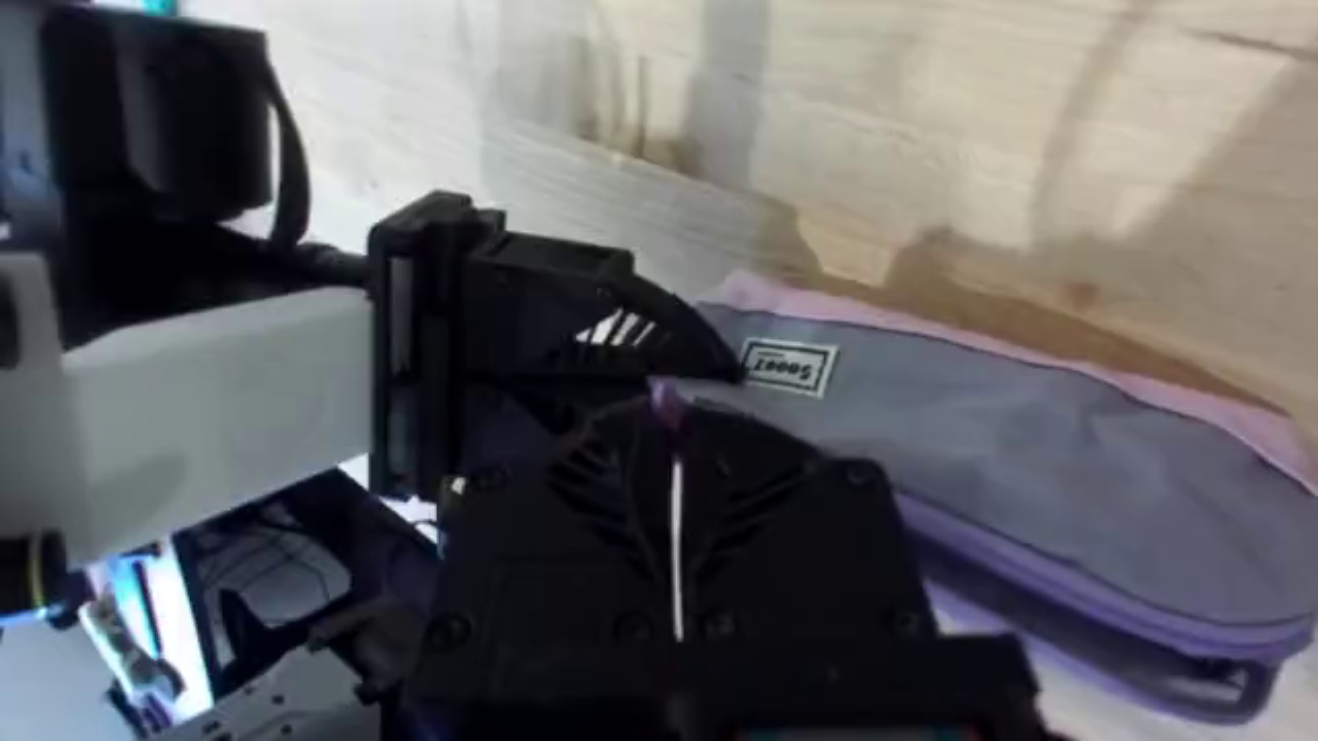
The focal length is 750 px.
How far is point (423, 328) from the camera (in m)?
0.25
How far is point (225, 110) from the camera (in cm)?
24.0
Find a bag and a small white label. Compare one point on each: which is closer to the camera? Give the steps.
Bag: pixel (1108, 505), depth ≈ 20.0 cm
Small white label: pixel (789, 367), depth ≈ 27.2 cm
Compare the depths: 20.0 < 27.2
Answer: bag
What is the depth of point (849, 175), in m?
0.30
